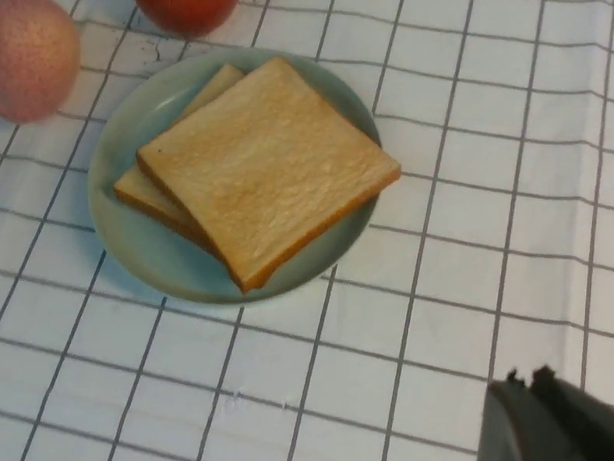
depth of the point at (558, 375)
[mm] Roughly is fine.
389
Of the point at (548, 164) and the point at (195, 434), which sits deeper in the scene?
point at (548, 164)
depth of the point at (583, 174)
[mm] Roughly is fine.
447
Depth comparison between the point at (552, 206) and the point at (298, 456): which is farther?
point at (552, 206)
